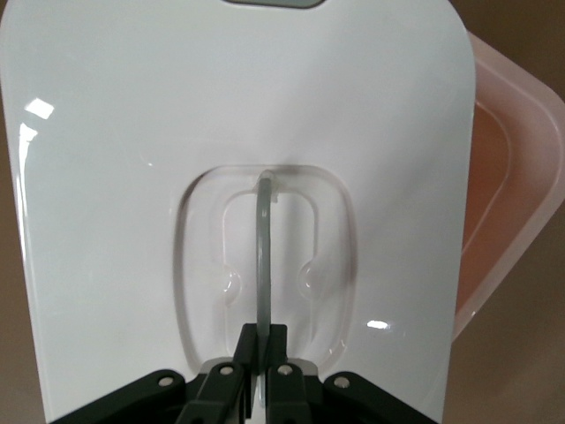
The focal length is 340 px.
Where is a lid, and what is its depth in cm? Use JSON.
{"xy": [115, 177], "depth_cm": 15.9}
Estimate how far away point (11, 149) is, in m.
0.147
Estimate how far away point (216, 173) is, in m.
0.169
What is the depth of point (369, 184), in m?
0.179
